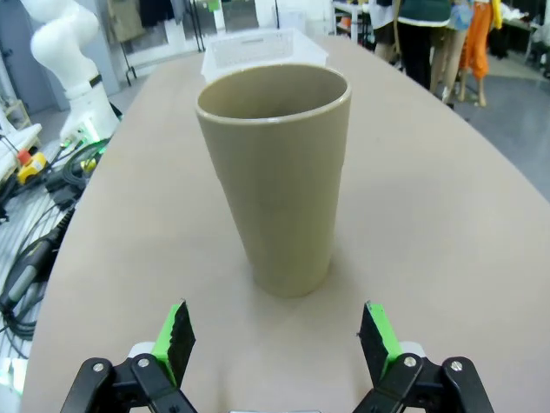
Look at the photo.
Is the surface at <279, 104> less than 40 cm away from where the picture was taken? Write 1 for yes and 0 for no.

1

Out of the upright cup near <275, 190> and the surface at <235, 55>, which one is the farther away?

The surface at <235, 55>.

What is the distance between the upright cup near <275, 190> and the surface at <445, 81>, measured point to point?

233.8 cm.

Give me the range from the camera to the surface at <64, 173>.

64.7 cm.

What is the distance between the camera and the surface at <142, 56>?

342.9 cm.

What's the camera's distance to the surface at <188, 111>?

53.9 cm.

